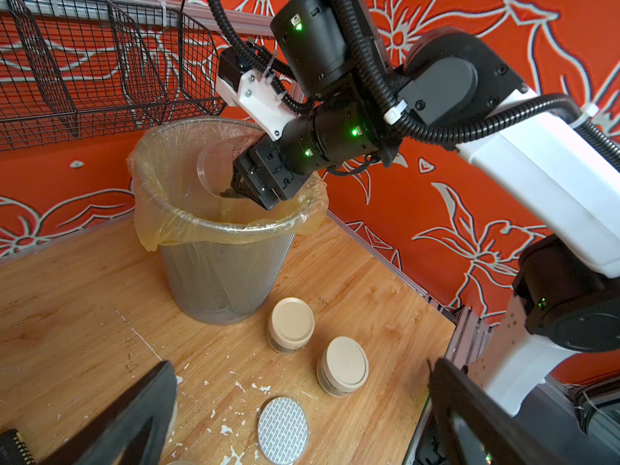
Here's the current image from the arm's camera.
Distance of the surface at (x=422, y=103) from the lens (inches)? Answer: 8.2 in
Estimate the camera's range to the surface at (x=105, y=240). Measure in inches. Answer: 21.3 in
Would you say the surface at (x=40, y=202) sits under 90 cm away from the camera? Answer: Yes
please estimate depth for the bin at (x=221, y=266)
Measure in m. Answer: 0.372 m
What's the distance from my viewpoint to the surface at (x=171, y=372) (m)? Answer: 0.095 m
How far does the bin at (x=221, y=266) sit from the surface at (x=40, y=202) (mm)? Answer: 400 mm
